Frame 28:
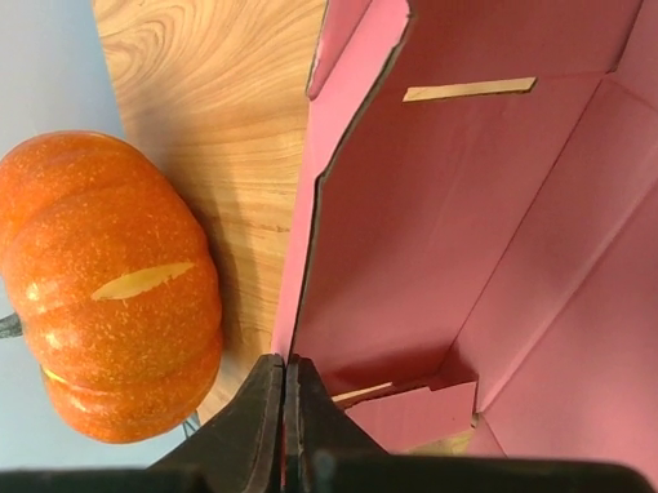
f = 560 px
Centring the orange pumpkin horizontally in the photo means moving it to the right.
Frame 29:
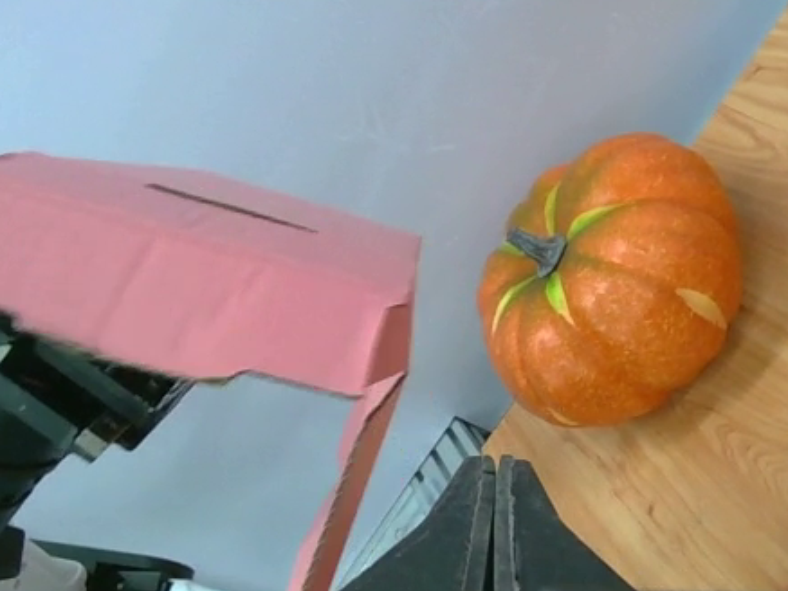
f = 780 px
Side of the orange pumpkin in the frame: right.
